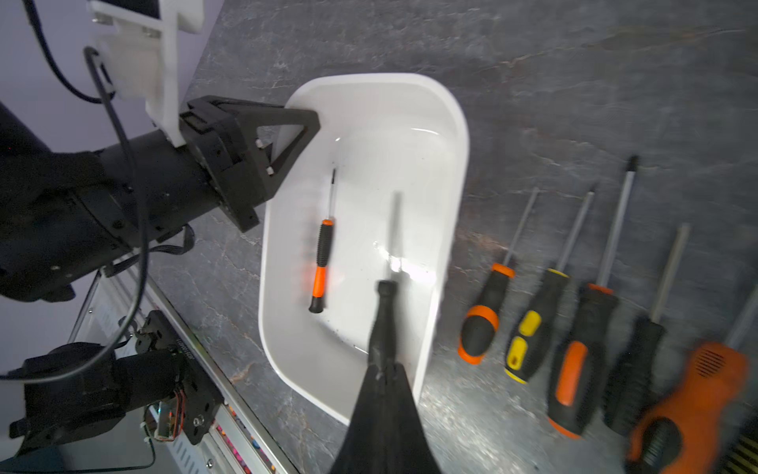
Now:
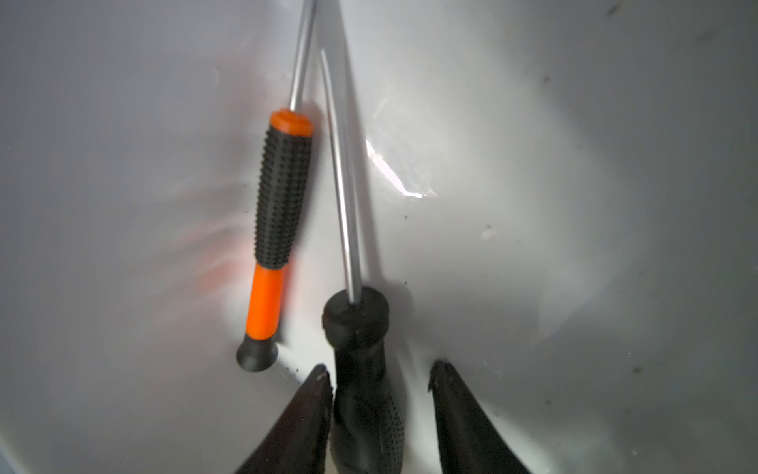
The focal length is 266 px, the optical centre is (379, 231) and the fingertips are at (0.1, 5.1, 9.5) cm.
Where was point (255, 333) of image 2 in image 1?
[316, 294]
